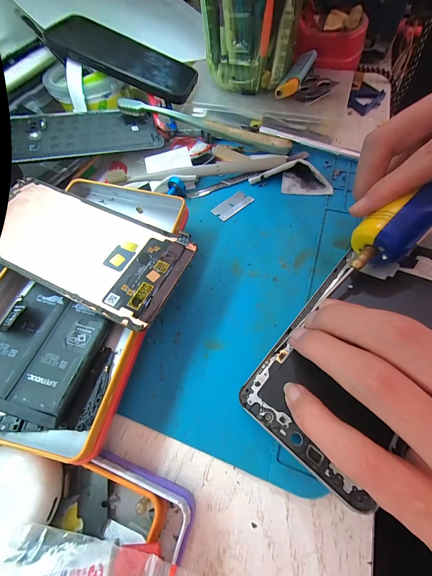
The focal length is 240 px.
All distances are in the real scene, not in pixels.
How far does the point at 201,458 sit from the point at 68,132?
29.7cm

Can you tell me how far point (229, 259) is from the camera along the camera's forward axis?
19.2 centimetres

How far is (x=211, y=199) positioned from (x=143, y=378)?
6.50 inches

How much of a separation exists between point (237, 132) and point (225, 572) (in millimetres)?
319

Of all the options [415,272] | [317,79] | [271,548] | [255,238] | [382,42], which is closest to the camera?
[271,548]

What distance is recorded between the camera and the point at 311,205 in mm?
215

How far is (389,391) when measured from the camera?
0.284ft

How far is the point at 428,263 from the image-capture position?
15.6cm

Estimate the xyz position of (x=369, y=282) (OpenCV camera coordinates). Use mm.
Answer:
(103, -3, 159)

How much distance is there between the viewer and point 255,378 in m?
0.140

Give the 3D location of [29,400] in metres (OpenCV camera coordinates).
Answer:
(-0.095, 0.058, 0.121)

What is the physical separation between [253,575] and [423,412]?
10.5 cm

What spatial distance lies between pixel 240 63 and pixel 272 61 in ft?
0.106

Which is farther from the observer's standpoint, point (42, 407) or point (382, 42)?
point (382, 42)

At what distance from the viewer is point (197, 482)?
0.124 m

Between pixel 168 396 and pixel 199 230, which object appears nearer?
pixel 168 396

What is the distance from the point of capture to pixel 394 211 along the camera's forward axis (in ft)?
0.470

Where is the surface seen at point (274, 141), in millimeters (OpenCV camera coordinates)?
(59, -149, 240)

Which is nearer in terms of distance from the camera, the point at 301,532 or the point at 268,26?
the point at 301,532

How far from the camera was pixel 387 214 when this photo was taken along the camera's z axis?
0.145 metres

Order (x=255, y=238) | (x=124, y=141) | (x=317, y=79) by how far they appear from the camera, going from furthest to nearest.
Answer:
1. (x=317, y=79)
2. (x=124, y=141)
3. (x=255, y=238)

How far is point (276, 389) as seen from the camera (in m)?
0.134

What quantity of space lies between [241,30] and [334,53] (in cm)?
12.6
